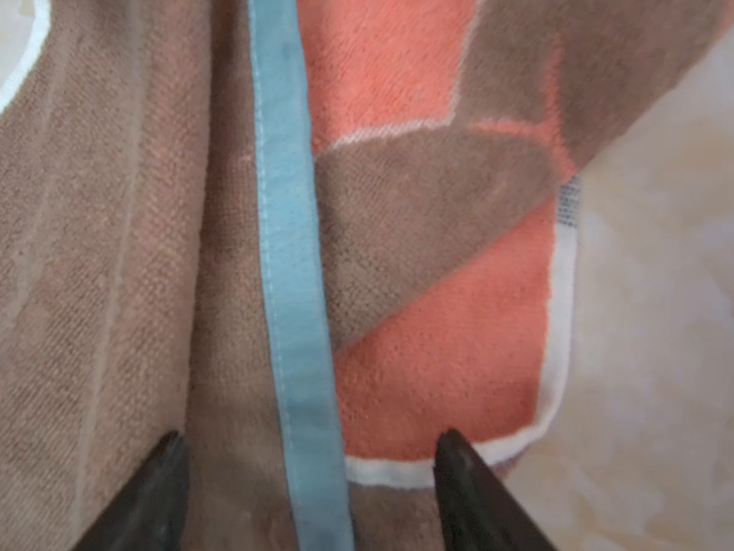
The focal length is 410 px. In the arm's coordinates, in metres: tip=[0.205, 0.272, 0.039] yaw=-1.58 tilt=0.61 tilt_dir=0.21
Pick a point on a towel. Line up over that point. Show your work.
Towel: at (43, 317)
Where the gripper would land: (317, 414)
Gap right in the picture ≈ -0.071 m
Gap up in the picture ≈ 0.027 m
Picture right, in the arm's axes = (cos(yaw), sin(yaw)) = (cos(-1.58), sin(-1.58)) = (-0.009, -1.000)
Picture up, in the arm's axes = (-sin(yaw), cos(yaw)) = (1.000, -0.009)
Move = gap right · picture right + gap up · picture up = -0.071 · (-0.009, -1.000) + 0.027 · (1.000, -0.009) = (0.028, 0.071) m
New position = tip + move = (0.205, 0.272) + (0.028, 0.071) = (0.233, 0.343) m
Distance to move = √(0.028² + 0.071²) = 0.076 m
Lined up before the move (within 0.02 m)? 0.076 ≥ 0.02, so no
